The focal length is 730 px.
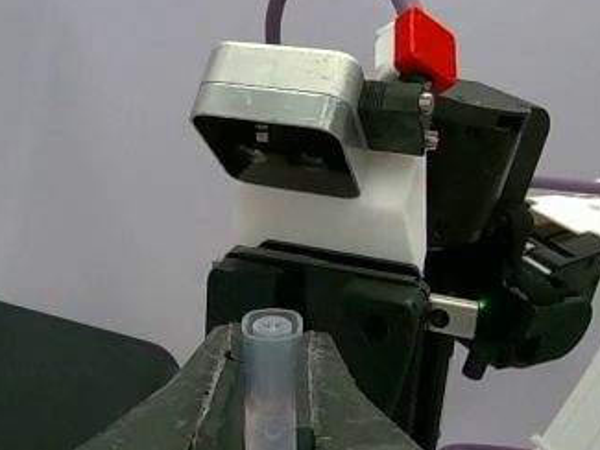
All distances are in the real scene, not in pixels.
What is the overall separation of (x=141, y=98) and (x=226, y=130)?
592mm

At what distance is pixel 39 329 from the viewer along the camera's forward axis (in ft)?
1.736

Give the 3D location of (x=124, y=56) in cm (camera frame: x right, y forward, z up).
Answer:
(-17.7, 74.1, 17.0)

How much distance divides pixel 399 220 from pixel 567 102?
22.86 inches

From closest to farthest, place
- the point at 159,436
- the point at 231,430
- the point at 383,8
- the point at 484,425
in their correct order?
1. the point at 159,436
2. the point at 231,430
3. the point at 383,8
4. the point at 484,425

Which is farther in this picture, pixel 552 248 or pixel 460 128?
pixel 552 248

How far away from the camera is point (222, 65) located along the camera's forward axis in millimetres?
187

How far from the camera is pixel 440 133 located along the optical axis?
0.841ft

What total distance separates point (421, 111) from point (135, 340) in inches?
16.52

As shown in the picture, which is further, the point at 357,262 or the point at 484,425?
the point at 484,425

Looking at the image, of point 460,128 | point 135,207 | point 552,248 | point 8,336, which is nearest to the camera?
point 460,128

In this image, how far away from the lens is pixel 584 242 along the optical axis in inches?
13.34

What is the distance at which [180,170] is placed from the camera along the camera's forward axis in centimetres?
77.3

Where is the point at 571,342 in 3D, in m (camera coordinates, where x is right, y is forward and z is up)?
(0.125, 0.330, -0.054)

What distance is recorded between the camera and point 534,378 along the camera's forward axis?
839 mm

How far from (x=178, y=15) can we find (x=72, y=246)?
0.277m

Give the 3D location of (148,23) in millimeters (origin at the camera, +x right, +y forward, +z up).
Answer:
(-150, 730, 200)

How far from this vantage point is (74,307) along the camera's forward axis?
0.826 metres

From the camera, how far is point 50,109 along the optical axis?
76.3cm

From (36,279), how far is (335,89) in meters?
0.717

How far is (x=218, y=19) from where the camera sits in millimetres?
724

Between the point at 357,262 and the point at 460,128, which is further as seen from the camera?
the point at 460,128

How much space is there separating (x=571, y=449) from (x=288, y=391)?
1.471 feet
